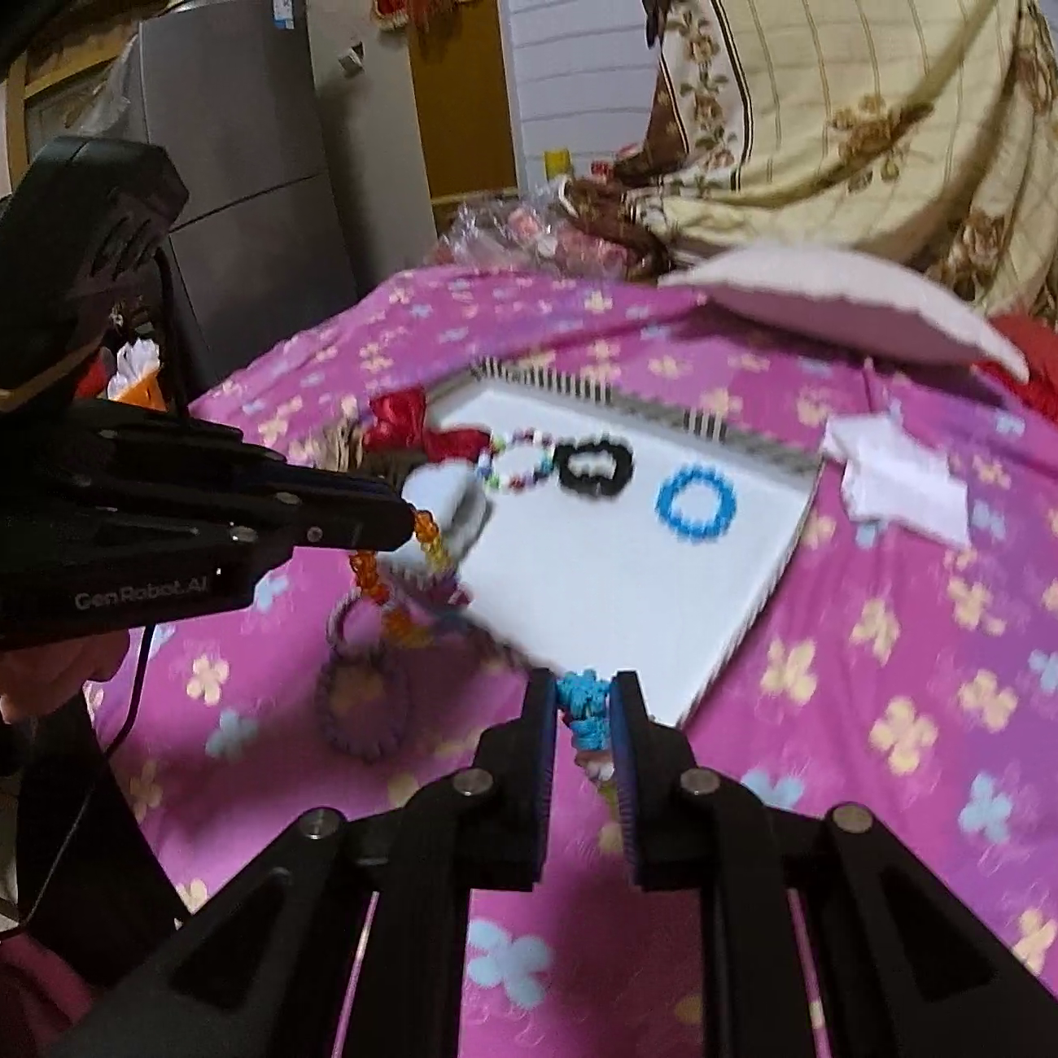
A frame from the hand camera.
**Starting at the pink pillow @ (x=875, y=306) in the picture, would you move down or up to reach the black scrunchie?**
down

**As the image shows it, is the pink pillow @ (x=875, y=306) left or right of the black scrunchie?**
right

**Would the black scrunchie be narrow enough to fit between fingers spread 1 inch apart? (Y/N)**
N

